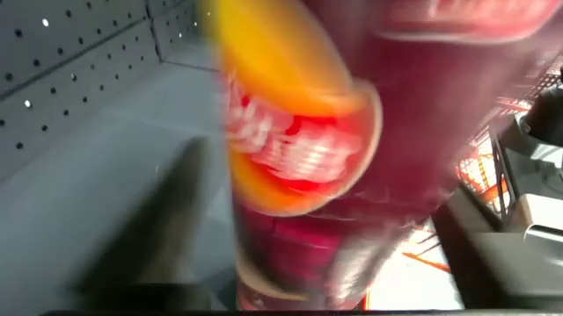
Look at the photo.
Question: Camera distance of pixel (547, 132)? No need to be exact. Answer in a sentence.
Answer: Pixel (547, 132) appears at a camera distance of 0.44 m.

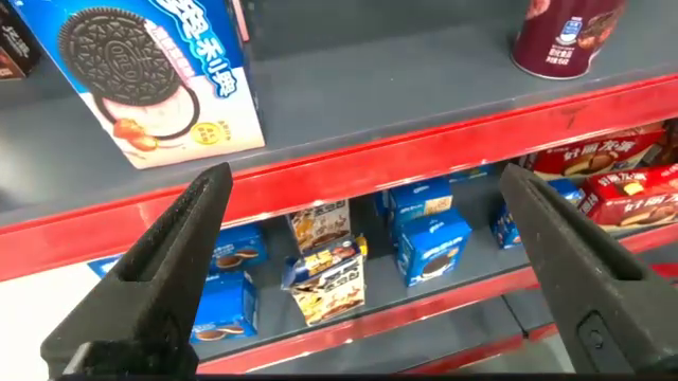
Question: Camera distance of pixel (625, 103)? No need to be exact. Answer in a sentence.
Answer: Pixel (625, 103) appears at a camera distance of 0.29 m.

